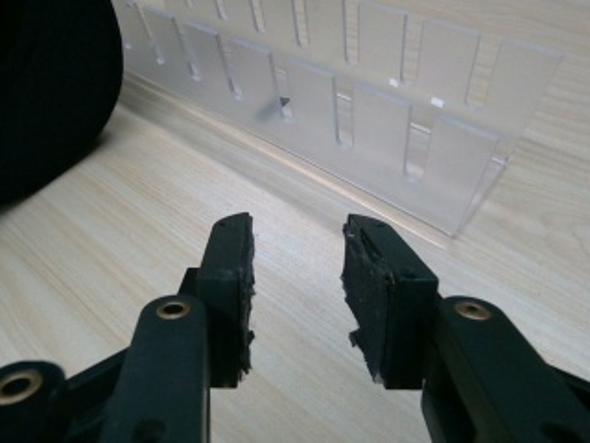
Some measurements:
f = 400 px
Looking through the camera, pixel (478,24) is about 326 mm away.
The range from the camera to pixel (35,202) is 240 mm.
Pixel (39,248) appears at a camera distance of 219 mm.
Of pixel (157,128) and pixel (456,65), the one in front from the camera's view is pixel (456,65).
